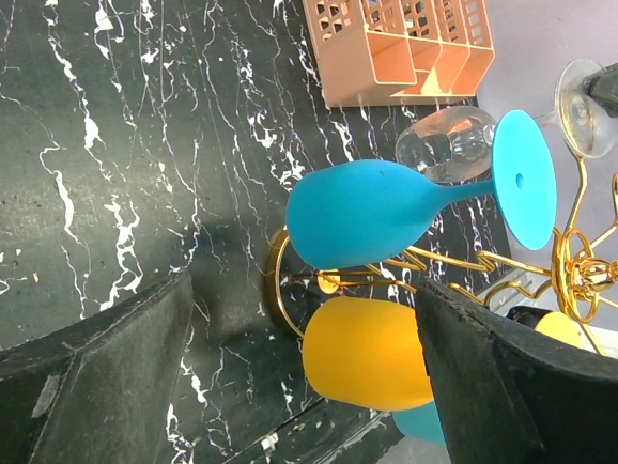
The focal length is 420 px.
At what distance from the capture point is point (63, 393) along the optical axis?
72mm

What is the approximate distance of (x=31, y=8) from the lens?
34.9 centimetres

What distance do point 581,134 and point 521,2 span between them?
63.0 cm

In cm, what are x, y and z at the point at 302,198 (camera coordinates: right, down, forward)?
(-0.5, -2.5, 30.7)

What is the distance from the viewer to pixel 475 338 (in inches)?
3.76

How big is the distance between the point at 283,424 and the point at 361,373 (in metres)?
0.238

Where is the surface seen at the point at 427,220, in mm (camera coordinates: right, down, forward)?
(76, -7, 272)

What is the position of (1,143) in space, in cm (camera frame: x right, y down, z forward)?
(-24.3, -7.0, 32.6)

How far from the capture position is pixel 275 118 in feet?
1.645

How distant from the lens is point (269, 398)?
1.503 ft

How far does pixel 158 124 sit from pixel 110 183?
0.252 ft

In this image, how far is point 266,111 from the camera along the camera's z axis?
494 millimetres

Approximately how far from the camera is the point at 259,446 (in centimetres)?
44.8

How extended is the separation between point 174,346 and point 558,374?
105 mm

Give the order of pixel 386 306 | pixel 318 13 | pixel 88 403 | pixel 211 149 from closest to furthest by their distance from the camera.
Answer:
pixel 88 403
pixel 386 306
pixel 211 149
pixel 318 13

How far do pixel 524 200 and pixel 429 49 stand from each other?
1.447ft

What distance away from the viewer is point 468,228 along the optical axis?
752 millimetres

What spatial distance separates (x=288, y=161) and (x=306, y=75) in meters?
0.124

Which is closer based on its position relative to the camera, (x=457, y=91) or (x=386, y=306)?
(x=386, y=306)

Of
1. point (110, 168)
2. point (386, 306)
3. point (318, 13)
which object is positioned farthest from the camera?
point (318, 13)

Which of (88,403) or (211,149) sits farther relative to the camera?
(211,149)

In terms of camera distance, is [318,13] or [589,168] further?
[589,168]

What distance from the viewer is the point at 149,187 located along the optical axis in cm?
39.8
